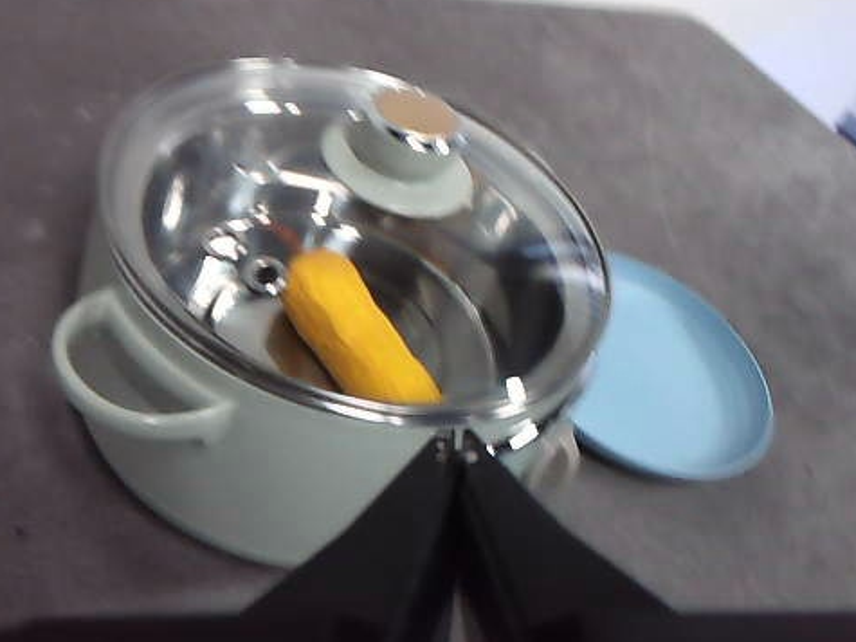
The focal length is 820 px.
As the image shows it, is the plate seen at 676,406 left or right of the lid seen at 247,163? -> Right.
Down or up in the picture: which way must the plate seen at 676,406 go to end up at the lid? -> Up.
